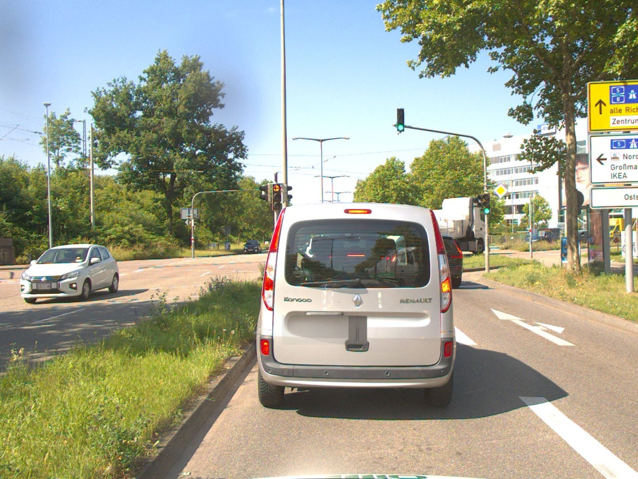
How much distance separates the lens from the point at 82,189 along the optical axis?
62793mm

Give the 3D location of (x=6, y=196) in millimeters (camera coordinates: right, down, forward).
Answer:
(-21890, -2869, 45852)

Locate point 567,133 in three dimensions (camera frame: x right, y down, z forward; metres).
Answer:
(7.34, -2.97, 18.78)

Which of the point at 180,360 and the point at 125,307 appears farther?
the point at 125,307

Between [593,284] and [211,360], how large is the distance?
541 inches

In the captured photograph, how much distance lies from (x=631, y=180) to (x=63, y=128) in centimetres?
5126

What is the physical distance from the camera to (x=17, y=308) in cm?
1658

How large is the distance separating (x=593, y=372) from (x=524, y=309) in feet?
21.7

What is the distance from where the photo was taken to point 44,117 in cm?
5459

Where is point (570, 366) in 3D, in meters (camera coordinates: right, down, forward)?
(3.03, 1.46, 7.68)

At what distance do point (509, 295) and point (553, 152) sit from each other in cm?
491

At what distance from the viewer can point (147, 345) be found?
23.5ft

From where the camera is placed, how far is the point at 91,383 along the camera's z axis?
560 centimetres

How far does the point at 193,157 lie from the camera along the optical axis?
71.4 meters

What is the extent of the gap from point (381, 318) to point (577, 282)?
14279 mm

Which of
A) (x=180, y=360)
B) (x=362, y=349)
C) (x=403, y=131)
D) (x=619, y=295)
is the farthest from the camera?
(x=403, y=131)

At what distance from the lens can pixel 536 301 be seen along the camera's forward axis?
1576 centimetres

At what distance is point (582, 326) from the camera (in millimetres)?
11120

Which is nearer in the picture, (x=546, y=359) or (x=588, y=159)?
(x=546, y=359)

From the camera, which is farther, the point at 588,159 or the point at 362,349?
the point at 588,159

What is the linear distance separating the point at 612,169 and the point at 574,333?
6369 mm

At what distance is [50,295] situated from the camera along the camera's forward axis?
18.0 meters

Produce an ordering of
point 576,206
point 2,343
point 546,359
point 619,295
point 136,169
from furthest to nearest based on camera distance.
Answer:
point 136,169
point 576,206
point 619,295
point 2,343
point 546,359
